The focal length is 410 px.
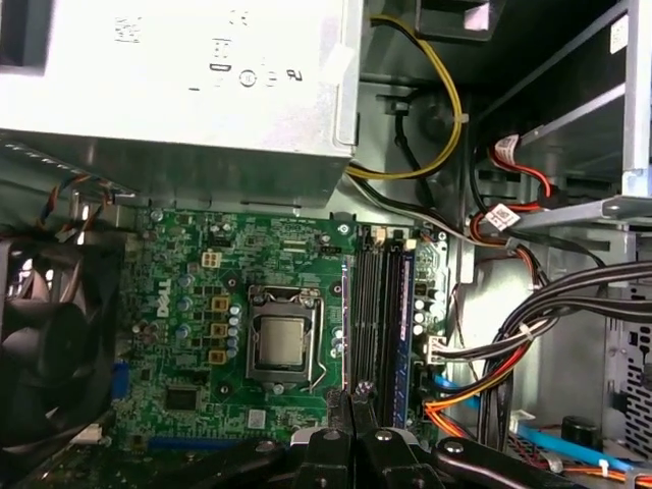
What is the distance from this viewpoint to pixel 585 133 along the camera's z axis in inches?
8.36

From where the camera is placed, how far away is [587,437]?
27.6 cm

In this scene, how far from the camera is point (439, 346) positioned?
267 millimetres

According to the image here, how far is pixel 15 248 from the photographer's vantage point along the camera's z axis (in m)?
0.145

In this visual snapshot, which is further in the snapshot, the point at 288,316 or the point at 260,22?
the point at 288,316

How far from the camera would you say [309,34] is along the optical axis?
5.91 inches

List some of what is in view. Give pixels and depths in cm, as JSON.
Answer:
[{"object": "power supply", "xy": [184, 83], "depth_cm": 14.7}, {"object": "processor socket", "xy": [280, 347], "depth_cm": 28.0}]

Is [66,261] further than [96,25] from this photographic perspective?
Yes

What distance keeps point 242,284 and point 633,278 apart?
0.236 metres

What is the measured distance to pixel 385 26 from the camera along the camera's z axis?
0.750 ft

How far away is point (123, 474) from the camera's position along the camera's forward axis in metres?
0.234

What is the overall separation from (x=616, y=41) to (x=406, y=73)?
0.143 metres

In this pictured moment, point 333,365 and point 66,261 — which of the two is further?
point 333,365

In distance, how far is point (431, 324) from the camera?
0.955ft

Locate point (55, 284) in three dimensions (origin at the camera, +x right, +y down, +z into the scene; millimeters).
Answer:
(-122, 16, 181)

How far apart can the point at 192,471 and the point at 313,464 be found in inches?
1.03

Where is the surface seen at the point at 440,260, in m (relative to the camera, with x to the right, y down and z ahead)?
(0.085, 0.008, 0.297)

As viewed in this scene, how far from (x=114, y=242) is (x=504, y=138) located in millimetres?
250
